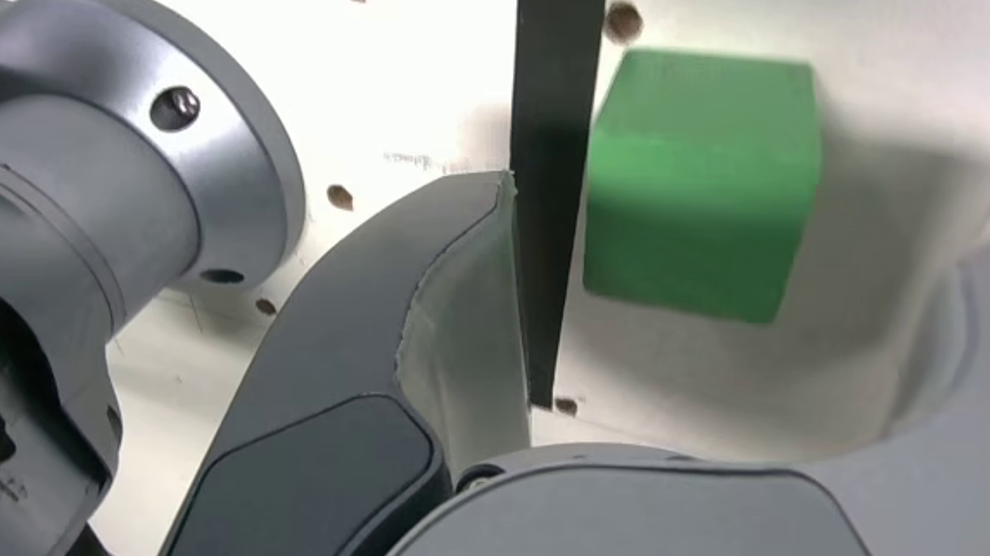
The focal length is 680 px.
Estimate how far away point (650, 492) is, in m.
0.058
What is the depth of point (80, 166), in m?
0.165
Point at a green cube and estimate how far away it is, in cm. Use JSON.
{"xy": [705, 180], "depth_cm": 11.6}
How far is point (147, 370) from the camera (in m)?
0.307
